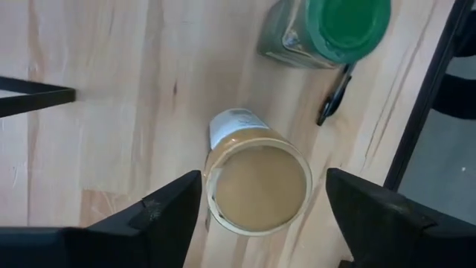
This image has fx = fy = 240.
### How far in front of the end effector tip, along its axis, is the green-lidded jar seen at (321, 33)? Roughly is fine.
3 cm

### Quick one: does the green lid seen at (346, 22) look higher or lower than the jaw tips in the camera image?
Higher

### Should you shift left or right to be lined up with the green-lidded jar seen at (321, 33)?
Right

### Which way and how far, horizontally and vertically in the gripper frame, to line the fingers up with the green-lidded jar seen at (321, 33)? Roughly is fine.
3 cm right, then 6 cm up

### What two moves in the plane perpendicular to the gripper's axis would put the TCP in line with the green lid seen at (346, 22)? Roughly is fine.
4 cm right, then 7 cm up

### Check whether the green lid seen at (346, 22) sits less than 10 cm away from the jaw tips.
Yep

